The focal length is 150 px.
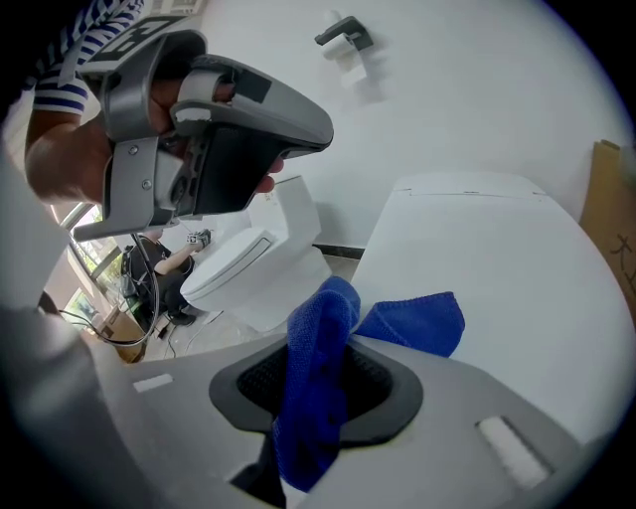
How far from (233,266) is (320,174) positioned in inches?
25.58

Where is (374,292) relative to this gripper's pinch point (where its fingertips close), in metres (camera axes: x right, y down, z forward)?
(0.067, -0.014, 0.045)

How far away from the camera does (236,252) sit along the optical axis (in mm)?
557

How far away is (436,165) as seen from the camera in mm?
417

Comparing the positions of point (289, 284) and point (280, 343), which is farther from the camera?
point (289, 284)

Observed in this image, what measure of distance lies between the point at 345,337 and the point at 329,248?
1.04 m

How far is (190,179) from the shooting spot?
82mm

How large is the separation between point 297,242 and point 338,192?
1.181 ft

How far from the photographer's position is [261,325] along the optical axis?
28.83 inches

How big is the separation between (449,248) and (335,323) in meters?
0.17

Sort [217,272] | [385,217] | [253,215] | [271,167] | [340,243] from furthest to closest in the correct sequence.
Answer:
[340,243], [253,215], [217,272], [385,217], [271,167]

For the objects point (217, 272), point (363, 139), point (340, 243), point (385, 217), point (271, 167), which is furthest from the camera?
point (340, 243)

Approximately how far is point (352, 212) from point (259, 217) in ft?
1.69

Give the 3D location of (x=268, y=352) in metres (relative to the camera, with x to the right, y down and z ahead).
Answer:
(-0.026, 0.052, 0.071)

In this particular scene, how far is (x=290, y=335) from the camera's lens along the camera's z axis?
8.4 cm

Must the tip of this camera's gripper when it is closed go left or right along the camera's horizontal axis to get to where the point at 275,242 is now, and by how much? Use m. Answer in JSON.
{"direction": "left", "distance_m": 0.179}

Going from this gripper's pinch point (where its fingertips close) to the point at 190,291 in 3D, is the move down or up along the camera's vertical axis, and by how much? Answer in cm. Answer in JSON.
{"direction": "down", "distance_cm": 8.3}

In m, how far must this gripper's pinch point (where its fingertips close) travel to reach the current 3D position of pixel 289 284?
0.69

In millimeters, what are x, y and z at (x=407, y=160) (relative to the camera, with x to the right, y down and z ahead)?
(351, -372, 476)

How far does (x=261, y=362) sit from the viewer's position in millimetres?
62

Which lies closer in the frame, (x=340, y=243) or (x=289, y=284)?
(x=289, y=284)

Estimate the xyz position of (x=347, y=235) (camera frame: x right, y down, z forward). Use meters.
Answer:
(0.187, -0.132, 0.931)

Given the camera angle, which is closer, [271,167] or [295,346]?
[295,346]

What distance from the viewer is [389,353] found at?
66mm

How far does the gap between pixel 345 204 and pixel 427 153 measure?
0.47 metres

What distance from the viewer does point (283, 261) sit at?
69.5 cm

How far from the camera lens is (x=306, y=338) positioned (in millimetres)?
81
